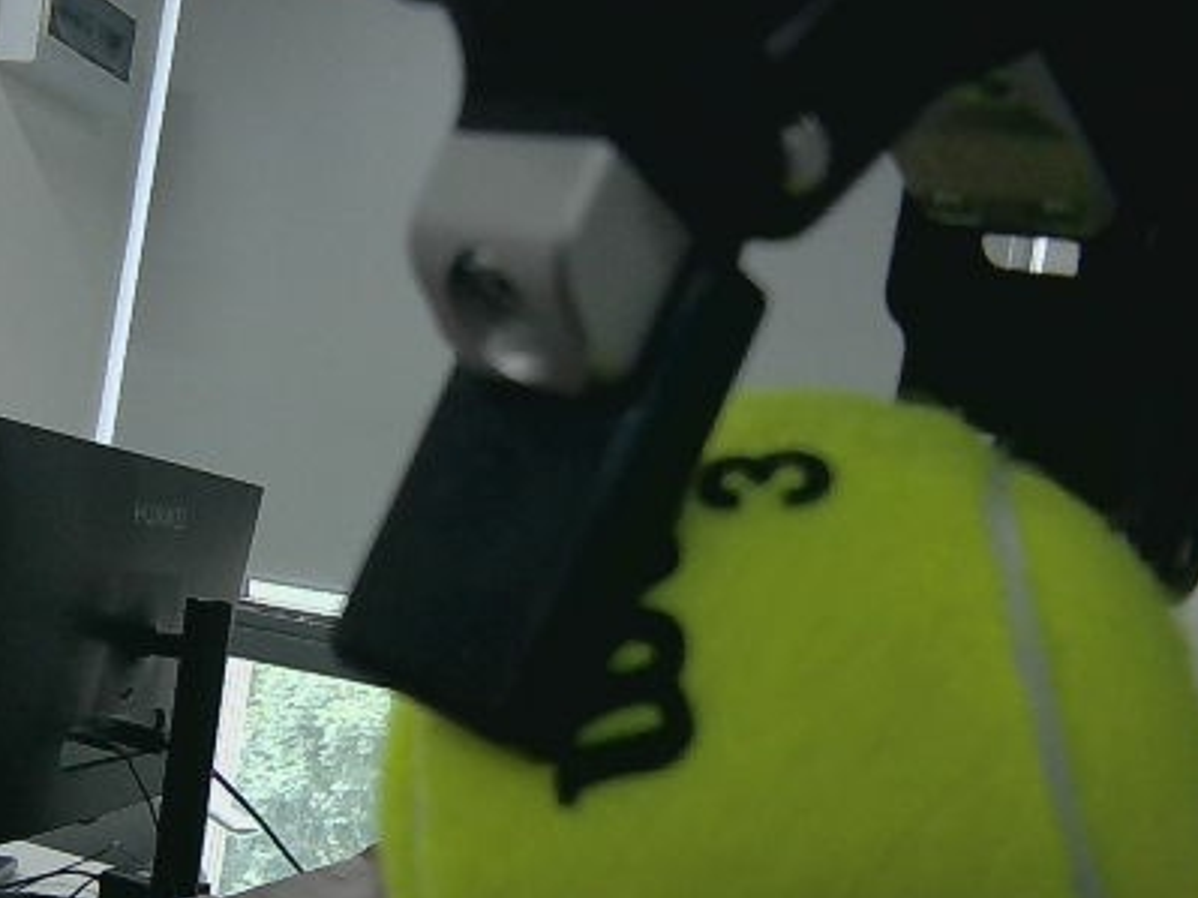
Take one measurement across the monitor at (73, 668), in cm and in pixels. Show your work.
Physical size ≈ 31.9 cm
Endpoints: (46, 839), (110, 448)
Size in the image = √((110 - 46)² + (839 - 448)²) = 396 px
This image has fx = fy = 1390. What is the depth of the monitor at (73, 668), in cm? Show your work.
Depth = focal length × physical size / size in the image = 1390 × 31.9 / 396 = 112.0 cm
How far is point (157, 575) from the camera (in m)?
1.23
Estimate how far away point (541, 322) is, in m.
0.09
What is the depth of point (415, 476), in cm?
10.3
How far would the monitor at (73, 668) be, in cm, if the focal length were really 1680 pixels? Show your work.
Depth = focal length × physical size / size in the image = 1680 × 31.9 / 396 = 135.3 cm
